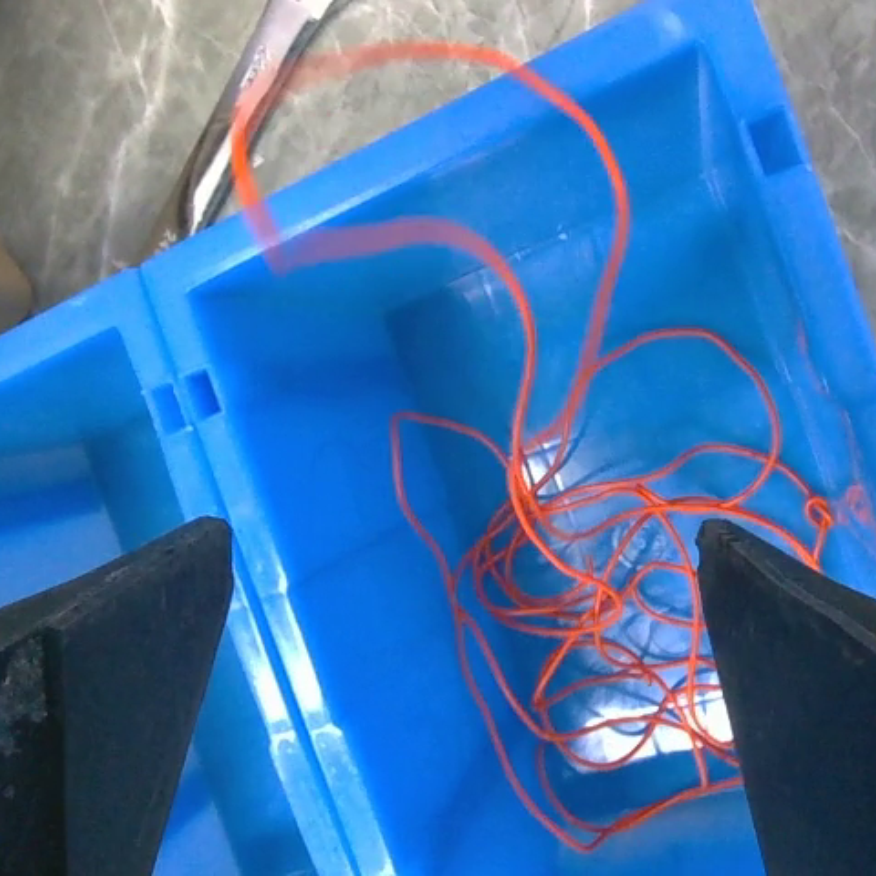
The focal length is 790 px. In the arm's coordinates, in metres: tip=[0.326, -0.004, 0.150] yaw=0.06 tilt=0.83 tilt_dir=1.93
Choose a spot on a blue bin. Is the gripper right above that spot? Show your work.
Blue bin: at (323, 347)
Spot straight below the gripper: (598, 456)
Offset right in the image ≈ -0.074 m
Offset up in the image ≈ 0.037 m
Image right, in the arm's axes = (cos(yaw), sin(yaw)) = (cos(0.06), sin(0.06)) = (0.998, 0.060)
Image up, in the arm's axes = (-sin(yaw), cos(yaw)) = (-0.060, 0.998)
Move = offset right × image right + offset up × image up = -0.074 × (0.998, 0.060) + 0.037 × (-0.060, 0.998) = (-0.076, 0.032) m
Goal = tip + move = (0.326, -0.004) + (-0.076, 0.032) = (0.250, 0.028) m
Length of the move = √((-0.076)² + 0.032²) = 0.082 m
Lined up (within 0.02 m)? 0.082 ≥ 0.02, so no
